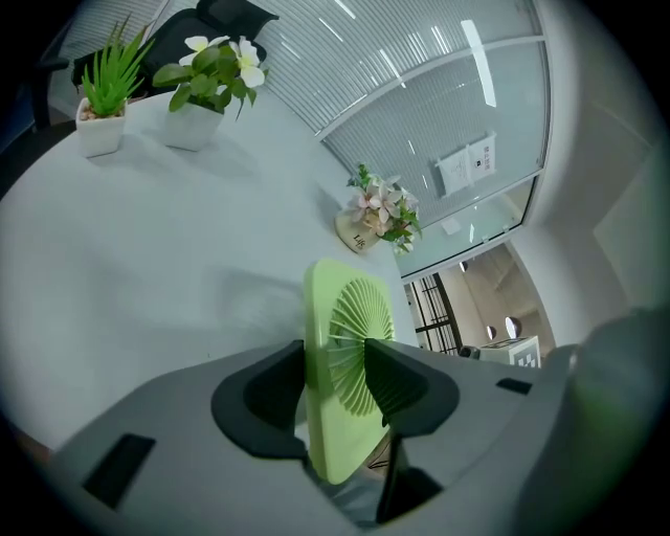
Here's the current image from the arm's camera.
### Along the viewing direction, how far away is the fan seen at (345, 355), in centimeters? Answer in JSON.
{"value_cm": 9.8}

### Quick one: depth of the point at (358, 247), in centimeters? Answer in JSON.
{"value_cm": 40.1}

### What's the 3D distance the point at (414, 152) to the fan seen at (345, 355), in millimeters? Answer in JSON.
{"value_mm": 1081}

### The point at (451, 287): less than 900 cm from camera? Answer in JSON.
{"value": true}

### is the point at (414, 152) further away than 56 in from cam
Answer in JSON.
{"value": false}

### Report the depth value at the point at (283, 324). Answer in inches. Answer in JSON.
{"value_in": 6.9}

